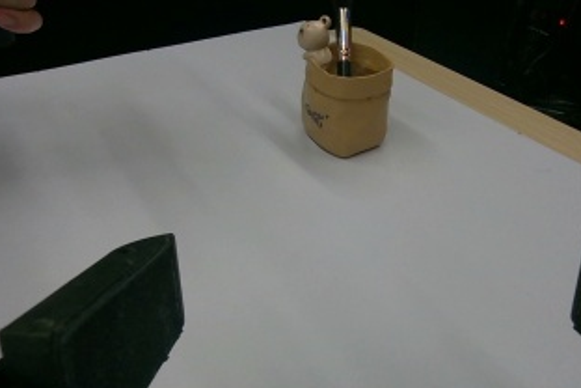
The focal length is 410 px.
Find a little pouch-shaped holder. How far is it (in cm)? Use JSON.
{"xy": [343, 101], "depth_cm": 32.8}
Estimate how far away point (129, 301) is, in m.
0.070
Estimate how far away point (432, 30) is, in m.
1.449
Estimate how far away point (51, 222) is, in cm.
29.1
